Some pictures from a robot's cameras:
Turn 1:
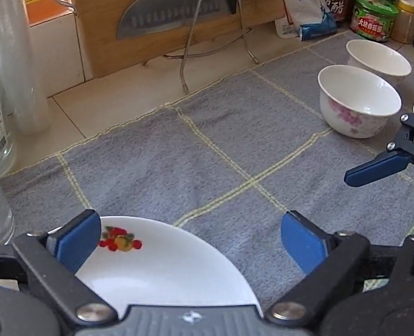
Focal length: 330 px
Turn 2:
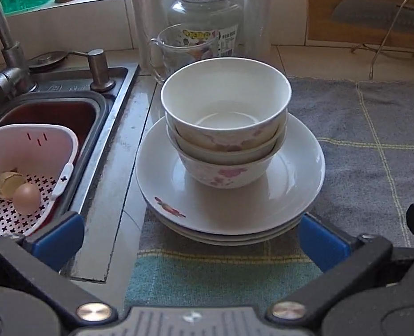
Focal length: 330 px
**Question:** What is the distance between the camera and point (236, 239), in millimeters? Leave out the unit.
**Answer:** 259

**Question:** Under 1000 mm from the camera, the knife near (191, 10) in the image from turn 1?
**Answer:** Yes

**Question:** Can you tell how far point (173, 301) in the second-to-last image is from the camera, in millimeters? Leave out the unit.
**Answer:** 225

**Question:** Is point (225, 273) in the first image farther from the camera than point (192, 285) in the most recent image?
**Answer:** No

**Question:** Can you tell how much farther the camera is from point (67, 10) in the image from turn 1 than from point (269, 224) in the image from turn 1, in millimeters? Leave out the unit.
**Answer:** 76

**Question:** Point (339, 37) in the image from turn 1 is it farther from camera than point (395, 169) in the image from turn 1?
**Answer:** Yes

